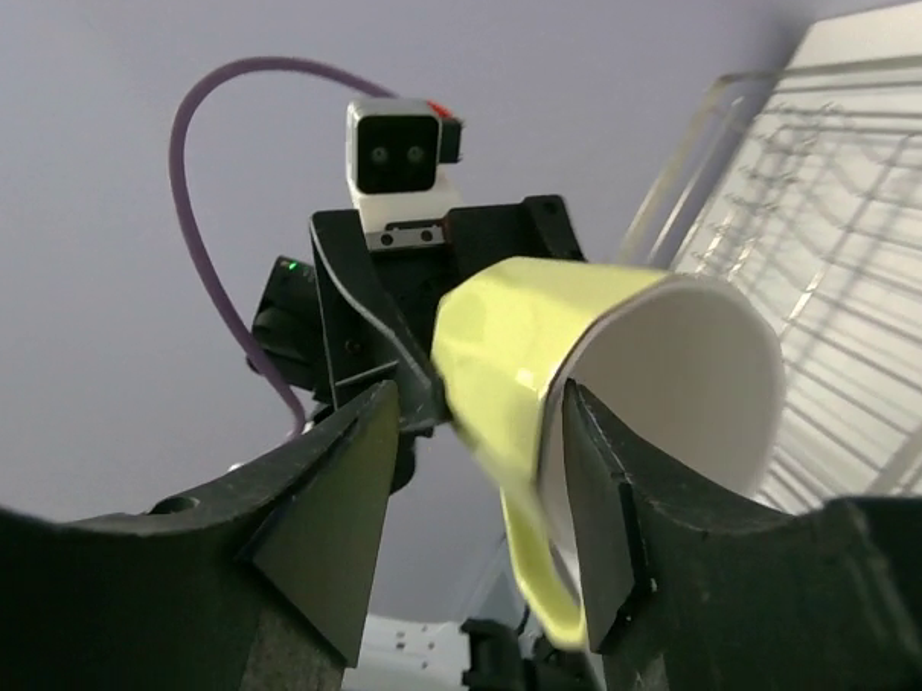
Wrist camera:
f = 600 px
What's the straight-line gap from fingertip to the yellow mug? 5.9 cm
